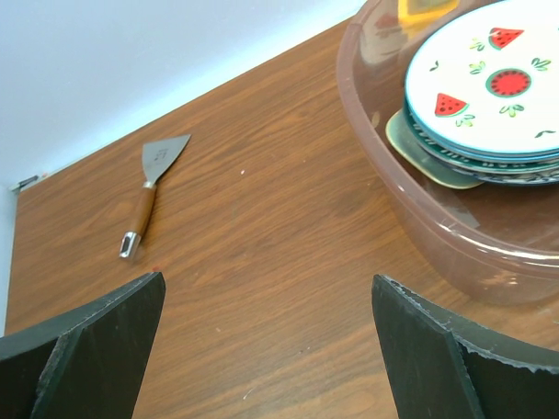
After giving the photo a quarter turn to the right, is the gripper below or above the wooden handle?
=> below
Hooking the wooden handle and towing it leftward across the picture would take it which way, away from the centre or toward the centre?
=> away from the centre
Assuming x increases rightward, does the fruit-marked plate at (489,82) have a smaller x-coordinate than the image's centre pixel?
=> no
